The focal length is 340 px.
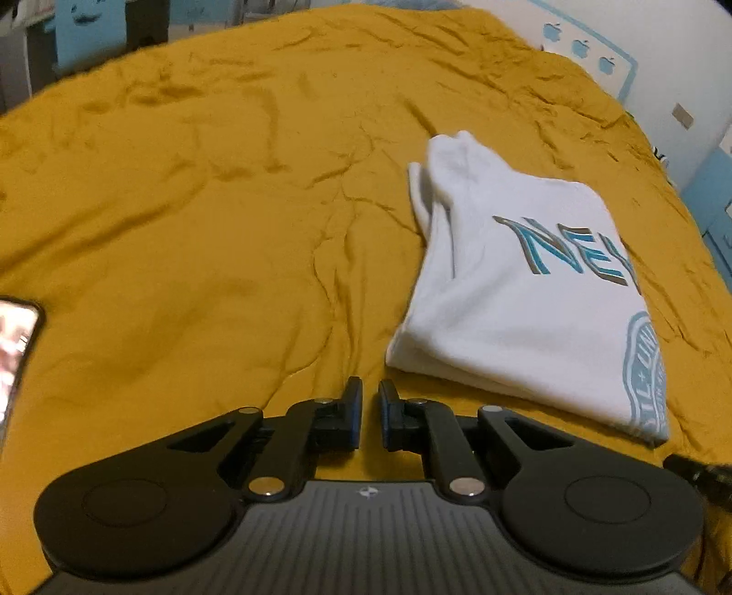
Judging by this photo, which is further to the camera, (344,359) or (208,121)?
(208,121)

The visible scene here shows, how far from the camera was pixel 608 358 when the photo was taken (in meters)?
0.175

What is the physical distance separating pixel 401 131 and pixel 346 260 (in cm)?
23.9

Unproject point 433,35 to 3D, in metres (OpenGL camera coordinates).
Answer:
(0.222, 0.913, -0.862)

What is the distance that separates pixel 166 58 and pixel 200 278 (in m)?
0.524

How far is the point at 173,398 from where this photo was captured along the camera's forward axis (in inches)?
4.85

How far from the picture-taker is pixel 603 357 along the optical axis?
17.4cm

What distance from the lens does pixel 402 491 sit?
6.0cm

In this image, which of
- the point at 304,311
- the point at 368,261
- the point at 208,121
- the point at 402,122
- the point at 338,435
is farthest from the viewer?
the point at 402,122

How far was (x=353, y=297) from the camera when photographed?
0.634 ft

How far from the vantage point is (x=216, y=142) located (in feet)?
0.870

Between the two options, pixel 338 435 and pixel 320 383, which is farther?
pixel 320 383

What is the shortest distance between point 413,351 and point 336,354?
3.8 cm

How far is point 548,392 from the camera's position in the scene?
15.4 centimetres

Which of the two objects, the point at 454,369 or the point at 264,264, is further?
the point at 264,264

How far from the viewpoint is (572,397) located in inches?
6.13

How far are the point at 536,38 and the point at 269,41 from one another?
4.636 feet

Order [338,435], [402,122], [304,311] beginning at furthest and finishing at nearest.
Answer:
1. [402,122]
2. [304,311]
3. [338,435]

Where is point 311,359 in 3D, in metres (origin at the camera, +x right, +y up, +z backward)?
(-0.027, -0.025, -0.156)

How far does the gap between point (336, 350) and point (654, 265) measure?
48.0 centimetres

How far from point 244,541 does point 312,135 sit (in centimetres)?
34.0

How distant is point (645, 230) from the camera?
42.3cm

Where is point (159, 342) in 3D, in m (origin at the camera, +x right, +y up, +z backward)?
(-0.097, -0.017, -0.135)
